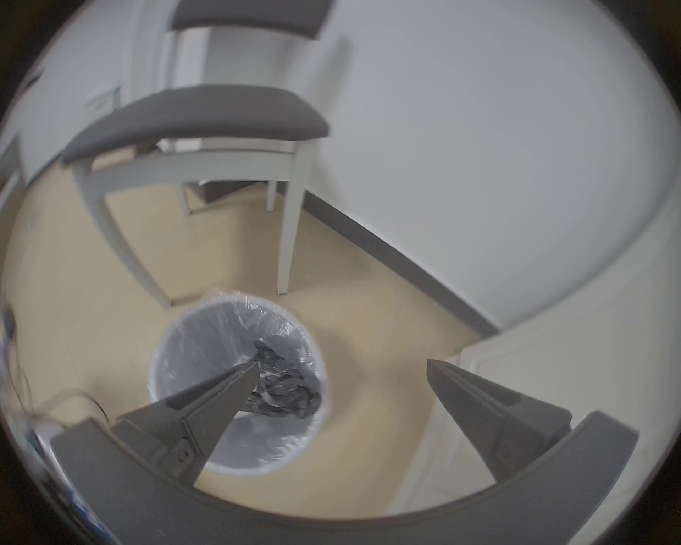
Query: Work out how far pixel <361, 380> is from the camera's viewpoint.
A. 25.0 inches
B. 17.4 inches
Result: B
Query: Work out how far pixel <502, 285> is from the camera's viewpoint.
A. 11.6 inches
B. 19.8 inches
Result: B
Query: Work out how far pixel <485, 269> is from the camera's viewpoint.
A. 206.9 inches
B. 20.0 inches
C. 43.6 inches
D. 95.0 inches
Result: B
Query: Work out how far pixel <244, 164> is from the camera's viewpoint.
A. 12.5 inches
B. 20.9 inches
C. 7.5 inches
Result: C
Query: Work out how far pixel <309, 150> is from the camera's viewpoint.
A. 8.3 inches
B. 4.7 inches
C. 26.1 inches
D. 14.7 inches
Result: A
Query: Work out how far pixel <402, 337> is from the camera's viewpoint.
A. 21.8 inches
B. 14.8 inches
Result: A
